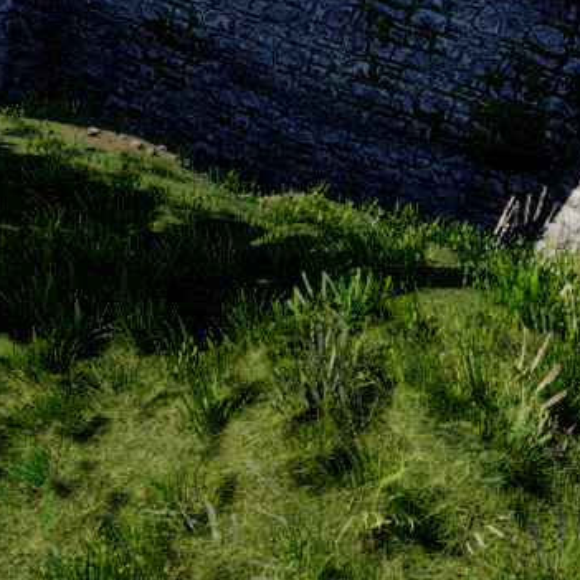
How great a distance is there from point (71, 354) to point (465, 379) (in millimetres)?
4748

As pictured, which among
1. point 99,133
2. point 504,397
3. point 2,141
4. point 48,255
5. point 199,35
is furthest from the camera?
point 199,35

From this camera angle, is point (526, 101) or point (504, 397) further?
point (526, 101)

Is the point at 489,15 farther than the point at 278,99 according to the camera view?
No

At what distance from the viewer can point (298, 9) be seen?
53.5 feet

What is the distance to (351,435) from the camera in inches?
193

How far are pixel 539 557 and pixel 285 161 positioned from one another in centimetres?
1520

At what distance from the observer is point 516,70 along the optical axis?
15571 millimetres

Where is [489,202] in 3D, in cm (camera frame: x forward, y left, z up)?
(1680, -664, 296)

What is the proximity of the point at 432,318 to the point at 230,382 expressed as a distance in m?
2.36

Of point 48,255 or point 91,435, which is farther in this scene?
point 48,255

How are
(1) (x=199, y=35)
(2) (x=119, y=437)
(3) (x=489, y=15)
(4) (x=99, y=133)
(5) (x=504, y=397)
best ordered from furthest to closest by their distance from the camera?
(1) (x=199, y=35)
(3) (x=489, y=15)
(4) (x=99, y=133)
(2) (x=119, y=437)
(5) (x=504, y=397)

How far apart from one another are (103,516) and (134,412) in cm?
123

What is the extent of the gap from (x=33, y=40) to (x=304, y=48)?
29.6ft

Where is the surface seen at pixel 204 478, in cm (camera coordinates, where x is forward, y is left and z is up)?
(488, 72, -158)

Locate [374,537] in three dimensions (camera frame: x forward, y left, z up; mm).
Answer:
(4204, -653, -1817)

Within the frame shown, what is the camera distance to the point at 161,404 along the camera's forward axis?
610 centimetres

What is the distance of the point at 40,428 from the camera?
592 cm

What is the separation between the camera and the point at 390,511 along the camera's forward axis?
4.10 m

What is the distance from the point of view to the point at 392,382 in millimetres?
5154

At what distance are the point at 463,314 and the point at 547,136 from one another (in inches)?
525

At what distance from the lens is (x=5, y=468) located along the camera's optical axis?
17.2ft

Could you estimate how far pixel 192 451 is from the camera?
5384mm
